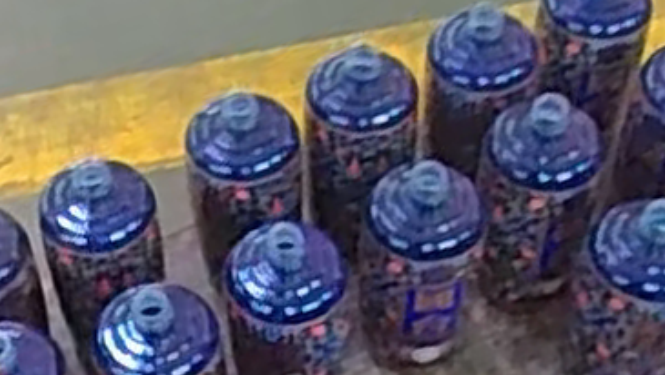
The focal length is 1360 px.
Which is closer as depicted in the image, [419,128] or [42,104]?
[419,128]

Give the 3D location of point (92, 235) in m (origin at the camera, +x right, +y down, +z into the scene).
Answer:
(-0.163, 0.033, 0.914)

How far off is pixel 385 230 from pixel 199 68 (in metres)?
0.456

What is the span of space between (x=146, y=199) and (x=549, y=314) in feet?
1.072

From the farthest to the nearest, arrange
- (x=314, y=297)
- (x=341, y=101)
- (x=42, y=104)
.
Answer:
(x=42, y=104)
(x=341, y=101)
(x=314, y=297)

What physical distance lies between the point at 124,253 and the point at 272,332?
0.119 m

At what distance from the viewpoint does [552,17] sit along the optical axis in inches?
40.45

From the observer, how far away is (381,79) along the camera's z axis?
3.248ft

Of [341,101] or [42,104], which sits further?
[42,104]

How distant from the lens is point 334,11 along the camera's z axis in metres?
1.509

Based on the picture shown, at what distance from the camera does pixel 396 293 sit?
37.01 inches

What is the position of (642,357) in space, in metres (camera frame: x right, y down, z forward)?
(0.208, 0.115, 0.934)

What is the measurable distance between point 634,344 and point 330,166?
0.799 ft

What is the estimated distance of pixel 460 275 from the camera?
93.0cm

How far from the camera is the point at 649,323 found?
0.910 meters

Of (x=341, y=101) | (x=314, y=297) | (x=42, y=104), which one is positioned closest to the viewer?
(x=314, y=297)

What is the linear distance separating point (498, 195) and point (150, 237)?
0.242 metres

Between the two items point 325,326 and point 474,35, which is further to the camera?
point 474,35

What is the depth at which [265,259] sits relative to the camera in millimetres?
877

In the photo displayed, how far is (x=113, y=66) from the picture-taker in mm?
1460

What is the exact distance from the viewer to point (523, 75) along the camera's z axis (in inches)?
40.39

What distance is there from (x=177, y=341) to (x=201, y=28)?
680mm

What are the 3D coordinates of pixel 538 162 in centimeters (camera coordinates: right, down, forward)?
(14.2, -1.7, 95.6)
